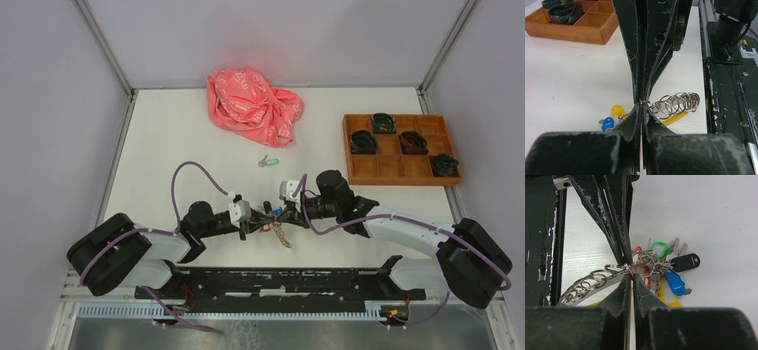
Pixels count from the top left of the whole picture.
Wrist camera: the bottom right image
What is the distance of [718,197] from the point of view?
0.281 metres

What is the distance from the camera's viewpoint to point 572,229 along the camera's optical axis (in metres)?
0.261

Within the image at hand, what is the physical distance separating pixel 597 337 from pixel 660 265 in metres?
0.193

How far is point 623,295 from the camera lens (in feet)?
0.310

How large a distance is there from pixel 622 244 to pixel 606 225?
0.062 feet

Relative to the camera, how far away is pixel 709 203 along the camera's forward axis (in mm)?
278

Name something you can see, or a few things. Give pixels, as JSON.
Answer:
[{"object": "keyring", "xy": [644, 259]}]

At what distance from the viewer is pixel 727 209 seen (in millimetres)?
276

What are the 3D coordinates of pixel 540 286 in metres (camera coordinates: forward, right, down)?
(0.237, -0.148, 0.036)

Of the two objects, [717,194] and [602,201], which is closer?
[602,201]

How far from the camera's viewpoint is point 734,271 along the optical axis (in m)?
0.252

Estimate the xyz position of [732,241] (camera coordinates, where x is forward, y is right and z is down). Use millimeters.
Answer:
(263, 142, -33)

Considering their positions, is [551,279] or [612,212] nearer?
[612,212]

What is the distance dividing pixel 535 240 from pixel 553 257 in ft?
0.144

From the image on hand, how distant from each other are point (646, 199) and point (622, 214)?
18.1cm

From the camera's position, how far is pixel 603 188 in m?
0.103

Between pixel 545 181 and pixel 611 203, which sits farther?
pixel 545 181

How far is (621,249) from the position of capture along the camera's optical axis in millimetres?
128
